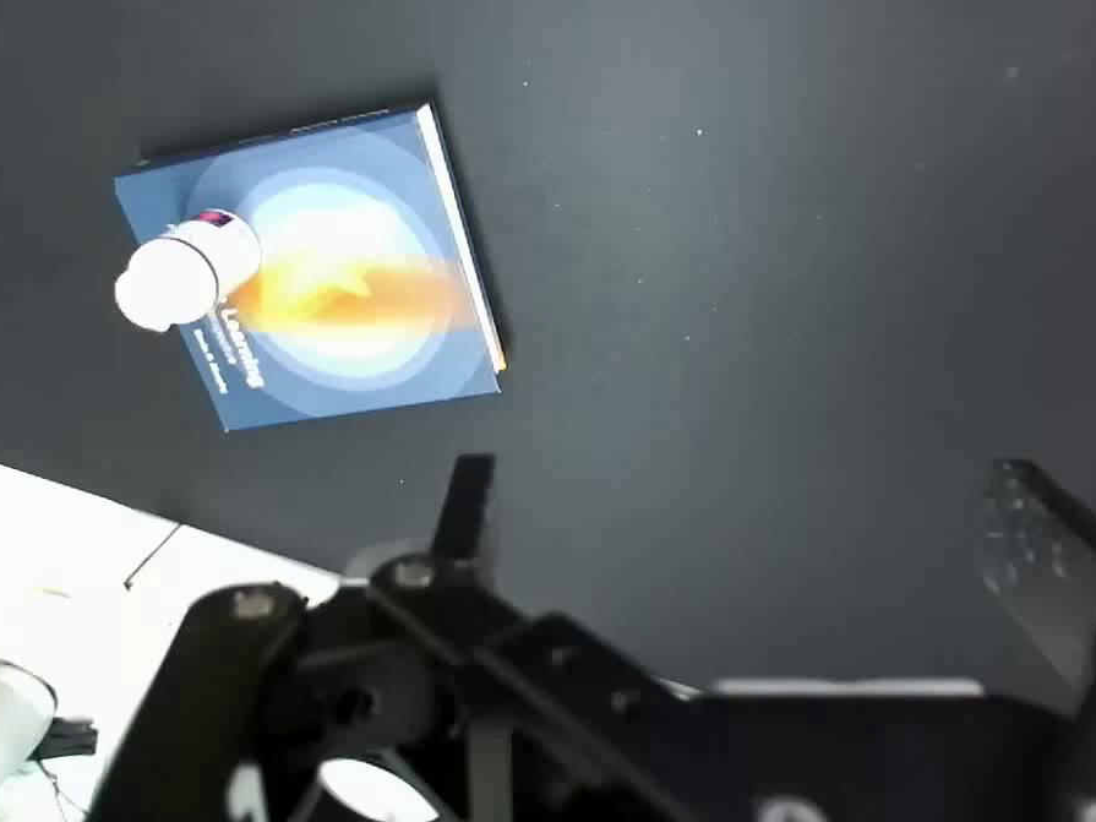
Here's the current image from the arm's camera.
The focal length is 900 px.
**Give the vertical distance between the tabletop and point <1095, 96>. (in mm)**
0mm

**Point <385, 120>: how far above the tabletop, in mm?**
35mm

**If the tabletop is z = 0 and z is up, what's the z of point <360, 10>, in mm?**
0mm

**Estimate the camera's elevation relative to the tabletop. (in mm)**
616mm

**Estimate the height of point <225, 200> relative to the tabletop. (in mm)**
42mm

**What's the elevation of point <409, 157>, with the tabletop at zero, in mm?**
39mm

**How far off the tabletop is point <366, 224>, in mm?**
42mm

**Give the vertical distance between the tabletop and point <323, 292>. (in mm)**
42mm

